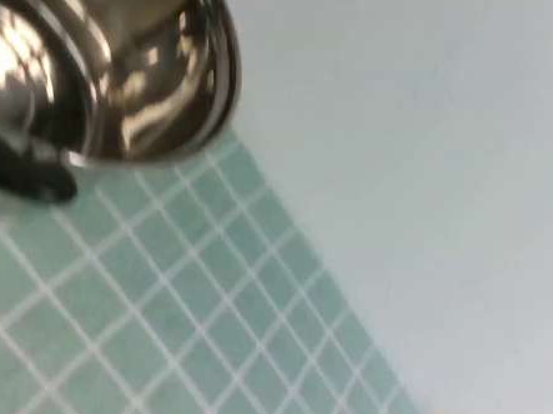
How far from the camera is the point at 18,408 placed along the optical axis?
1.393ft

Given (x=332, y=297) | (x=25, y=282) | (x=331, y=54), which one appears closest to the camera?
(x=25, y=282)

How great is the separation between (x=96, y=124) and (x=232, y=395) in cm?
21.4

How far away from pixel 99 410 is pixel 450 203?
29.9 centimetres

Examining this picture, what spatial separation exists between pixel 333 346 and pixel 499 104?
261 millimetres

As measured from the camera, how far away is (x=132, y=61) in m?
0.51

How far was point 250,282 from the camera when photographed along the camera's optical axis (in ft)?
1.98

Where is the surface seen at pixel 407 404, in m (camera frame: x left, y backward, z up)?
(-0.125, -0.722, -0.188)

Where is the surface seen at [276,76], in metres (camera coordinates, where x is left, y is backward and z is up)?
(0.000, -0.598, 0.103)

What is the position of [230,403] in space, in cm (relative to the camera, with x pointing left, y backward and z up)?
(3.2, -54.7, -14.0)

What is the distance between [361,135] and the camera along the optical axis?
23.33 inches

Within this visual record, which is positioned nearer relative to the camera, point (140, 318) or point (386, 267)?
point (140, 318)

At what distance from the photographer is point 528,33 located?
1.599 ft

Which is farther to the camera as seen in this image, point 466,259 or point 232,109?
point 466,259

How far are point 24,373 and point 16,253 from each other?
6.9cm

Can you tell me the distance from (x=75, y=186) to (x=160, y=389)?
0.759ft

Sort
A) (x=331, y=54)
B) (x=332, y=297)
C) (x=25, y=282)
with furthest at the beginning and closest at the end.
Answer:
(x=332, y=297)
(x=331, y=54)
(x=25, y=282)

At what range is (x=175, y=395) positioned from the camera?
1.676 feet

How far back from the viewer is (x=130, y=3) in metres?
0.51

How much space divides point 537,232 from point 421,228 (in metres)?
0.10

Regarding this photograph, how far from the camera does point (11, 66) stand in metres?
0.49

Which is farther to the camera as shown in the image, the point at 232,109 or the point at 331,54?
the point at 331,54

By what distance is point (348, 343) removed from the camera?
2.230 feet
